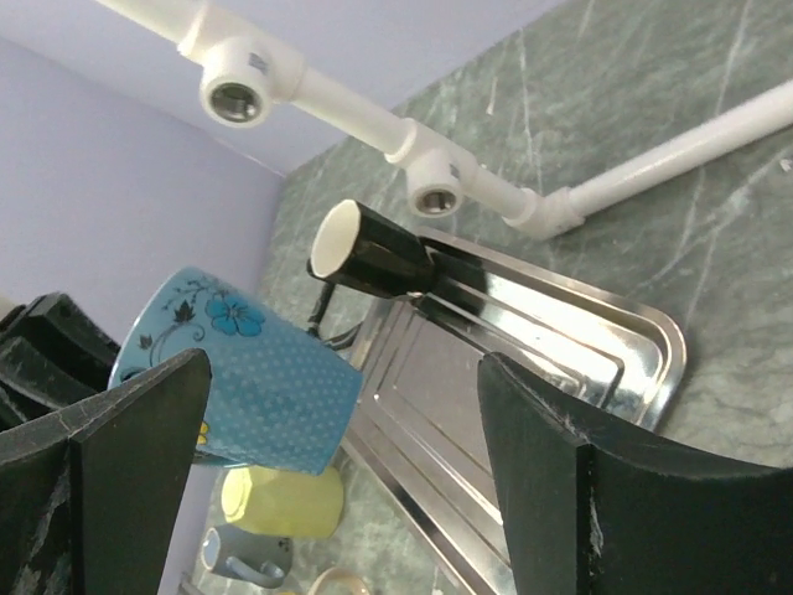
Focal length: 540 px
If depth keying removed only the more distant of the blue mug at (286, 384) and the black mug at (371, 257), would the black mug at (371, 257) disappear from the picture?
Yes
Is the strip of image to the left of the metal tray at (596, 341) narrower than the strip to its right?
No
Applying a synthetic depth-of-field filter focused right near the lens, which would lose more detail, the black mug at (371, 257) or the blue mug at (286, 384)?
The black mug
